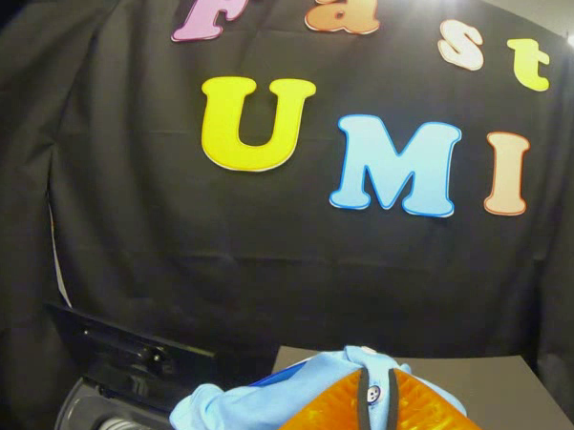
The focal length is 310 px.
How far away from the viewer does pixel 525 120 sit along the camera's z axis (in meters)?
0.760

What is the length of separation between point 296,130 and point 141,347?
71.2 centimetres

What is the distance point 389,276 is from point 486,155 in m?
0.527

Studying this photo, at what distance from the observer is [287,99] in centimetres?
84.2

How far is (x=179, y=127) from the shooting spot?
0.848 meters

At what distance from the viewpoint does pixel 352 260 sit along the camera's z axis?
0.881 m

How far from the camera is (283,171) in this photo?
871 millimetres

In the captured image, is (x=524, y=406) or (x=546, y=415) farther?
(x=524, y=406)

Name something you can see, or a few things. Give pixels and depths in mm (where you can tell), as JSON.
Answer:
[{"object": "shirt", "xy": [244, 415]}, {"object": "grey bench", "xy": [521, 405], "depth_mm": 229}]

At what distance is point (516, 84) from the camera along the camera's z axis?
0.750 m

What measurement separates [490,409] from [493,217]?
0.749 metres

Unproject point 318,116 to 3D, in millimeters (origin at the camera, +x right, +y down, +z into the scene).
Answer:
(73, -316, 841)

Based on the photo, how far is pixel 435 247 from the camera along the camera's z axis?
0.845m

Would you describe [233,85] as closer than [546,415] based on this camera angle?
No

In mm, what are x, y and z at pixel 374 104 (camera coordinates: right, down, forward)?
(227, -366, 816)

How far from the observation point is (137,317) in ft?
2.932

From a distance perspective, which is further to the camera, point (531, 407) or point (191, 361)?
point (191, 361)

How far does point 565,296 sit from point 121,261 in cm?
139.2
